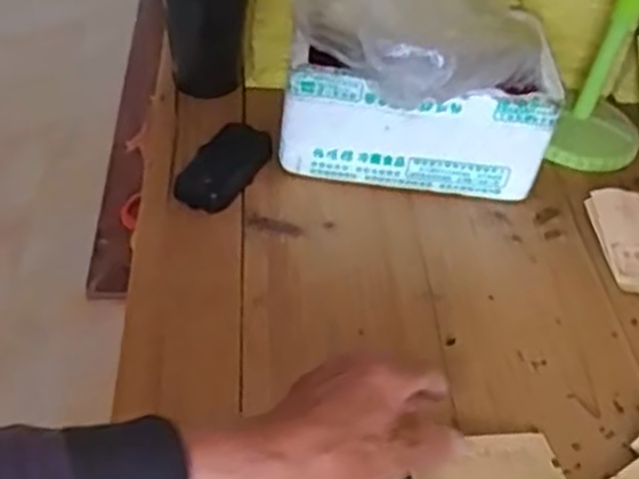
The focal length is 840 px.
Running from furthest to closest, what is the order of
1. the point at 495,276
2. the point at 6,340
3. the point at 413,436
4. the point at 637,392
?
1. the point at 6,340
2. the point at 495,276
3. the point at 637,392
4. the point at 413,436

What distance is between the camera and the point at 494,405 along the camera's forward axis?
59.0 cm

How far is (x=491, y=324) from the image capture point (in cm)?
65.0

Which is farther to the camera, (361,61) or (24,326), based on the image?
(24,326)

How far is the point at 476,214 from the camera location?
75.2 cm

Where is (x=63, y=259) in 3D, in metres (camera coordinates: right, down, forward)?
(-0.422, 0.032, 1.361)

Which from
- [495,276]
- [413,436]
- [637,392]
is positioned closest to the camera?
[413,436]

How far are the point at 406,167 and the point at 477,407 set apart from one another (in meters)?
0.241

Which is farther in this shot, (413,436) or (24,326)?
(24,326)

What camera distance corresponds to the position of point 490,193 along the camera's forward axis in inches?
29.85

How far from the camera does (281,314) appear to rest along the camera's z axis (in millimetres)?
639

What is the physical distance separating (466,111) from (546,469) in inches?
11.61

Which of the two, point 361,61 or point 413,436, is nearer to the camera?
point 413,436

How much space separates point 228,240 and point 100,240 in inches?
28.88

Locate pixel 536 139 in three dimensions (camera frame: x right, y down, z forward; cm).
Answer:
(17.9, -8.2, 71.8)

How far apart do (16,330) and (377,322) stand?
844mm

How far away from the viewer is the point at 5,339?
128.1 centimetres

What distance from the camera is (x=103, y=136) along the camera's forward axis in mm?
1739

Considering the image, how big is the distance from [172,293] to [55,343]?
0.729m

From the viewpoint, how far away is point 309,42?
71.2 centimetres

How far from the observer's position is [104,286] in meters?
1.331

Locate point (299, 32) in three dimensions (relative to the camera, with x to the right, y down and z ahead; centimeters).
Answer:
(-1.7, -17.4, 72.0)

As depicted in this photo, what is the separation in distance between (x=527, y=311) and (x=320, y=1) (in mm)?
303
